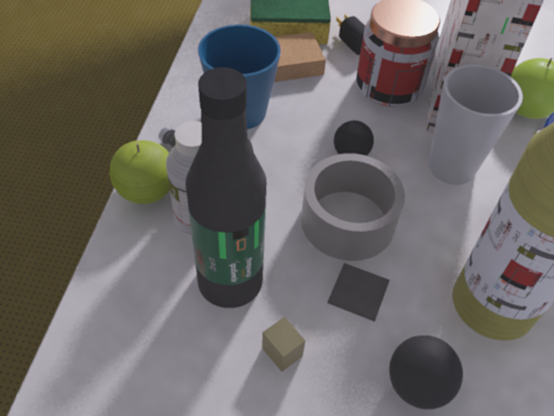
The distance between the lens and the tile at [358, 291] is 54.5 cm.
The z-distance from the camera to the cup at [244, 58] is 67.2 cm.
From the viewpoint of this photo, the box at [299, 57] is 71.8 cm away.
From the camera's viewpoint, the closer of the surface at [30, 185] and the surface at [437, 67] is the surface at [437, 67].
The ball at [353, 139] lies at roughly 61.7 cm from the camera.
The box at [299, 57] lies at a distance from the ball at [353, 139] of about 15.7 cm.
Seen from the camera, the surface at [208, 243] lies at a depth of 46.0 cm.
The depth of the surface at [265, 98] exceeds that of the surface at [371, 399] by 15.7 cm.
